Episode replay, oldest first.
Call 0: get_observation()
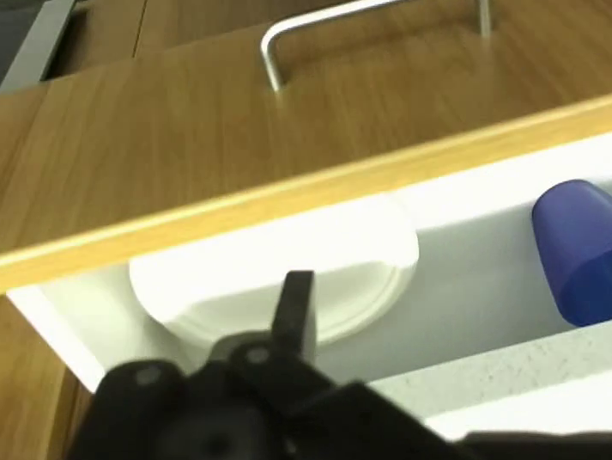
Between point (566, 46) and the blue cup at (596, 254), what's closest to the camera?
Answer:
point (566, 46)
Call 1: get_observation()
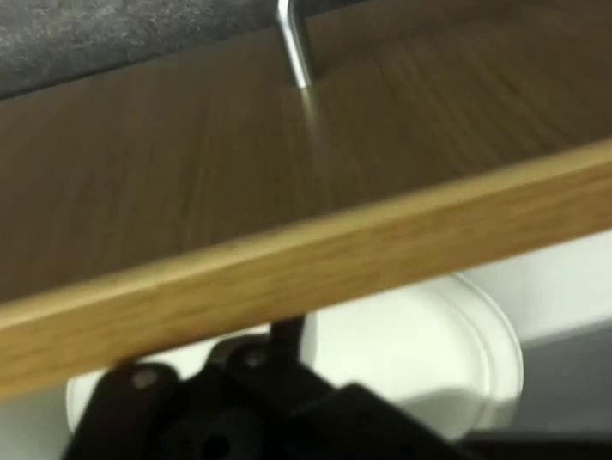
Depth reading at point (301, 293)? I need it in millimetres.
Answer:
about 119 mm
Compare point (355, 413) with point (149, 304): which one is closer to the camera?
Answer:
point (355, 413)
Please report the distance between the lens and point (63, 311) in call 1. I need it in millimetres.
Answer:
about 117 mm
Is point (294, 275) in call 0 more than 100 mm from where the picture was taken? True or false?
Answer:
true
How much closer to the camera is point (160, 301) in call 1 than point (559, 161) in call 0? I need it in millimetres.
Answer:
268 mm
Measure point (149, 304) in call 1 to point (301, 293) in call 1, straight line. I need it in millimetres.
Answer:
about 28 mm
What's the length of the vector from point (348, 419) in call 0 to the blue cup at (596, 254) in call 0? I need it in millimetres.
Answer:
about 275 mm
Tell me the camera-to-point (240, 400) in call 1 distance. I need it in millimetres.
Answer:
about 113 mm
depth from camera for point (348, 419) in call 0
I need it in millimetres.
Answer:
about 91 mm
